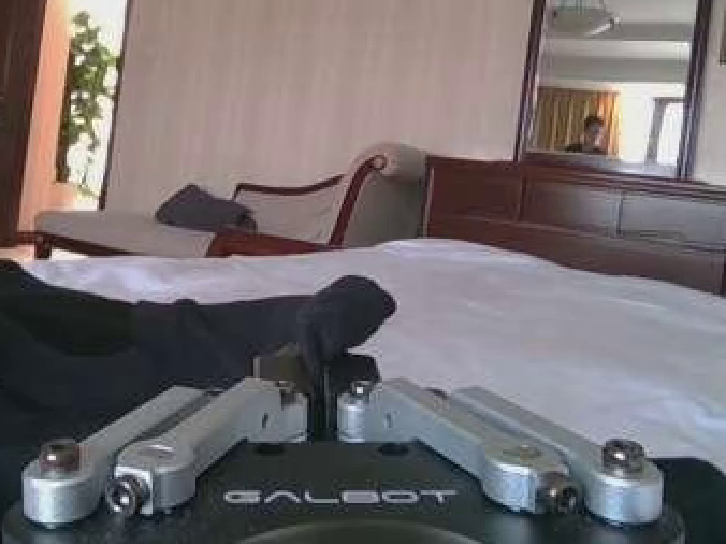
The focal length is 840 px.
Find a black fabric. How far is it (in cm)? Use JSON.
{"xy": [196, 211], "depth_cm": 415.1}
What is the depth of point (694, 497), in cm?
36.2
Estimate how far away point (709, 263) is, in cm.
285.2
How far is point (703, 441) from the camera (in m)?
0.550
